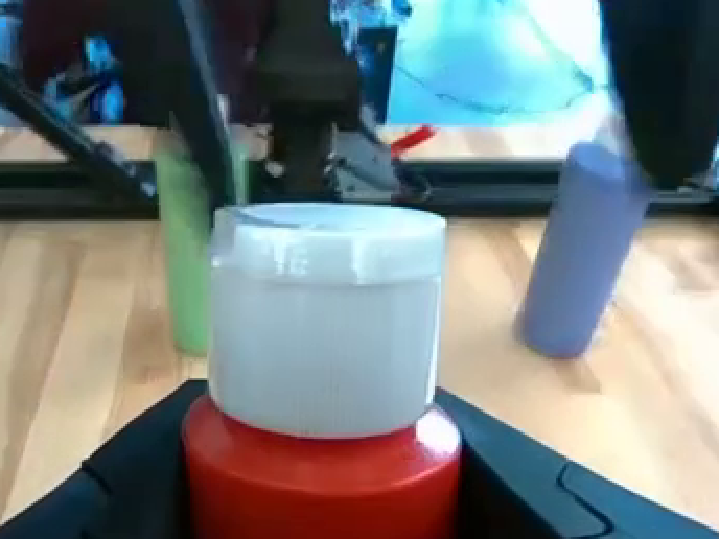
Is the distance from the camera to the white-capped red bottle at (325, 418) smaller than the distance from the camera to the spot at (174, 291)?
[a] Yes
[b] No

a

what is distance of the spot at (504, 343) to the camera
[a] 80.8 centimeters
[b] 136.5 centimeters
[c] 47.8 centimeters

c

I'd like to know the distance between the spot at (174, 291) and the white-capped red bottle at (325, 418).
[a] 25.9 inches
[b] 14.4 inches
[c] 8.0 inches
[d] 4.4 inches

b

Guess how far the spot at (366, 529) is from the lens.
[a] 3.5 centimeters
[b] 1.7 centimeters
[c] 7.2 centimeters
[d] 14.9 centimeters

c

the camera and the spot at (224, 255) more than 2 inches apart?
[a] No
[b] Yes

b

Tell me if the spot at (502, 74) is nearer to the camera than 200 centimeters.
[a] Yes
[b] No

b

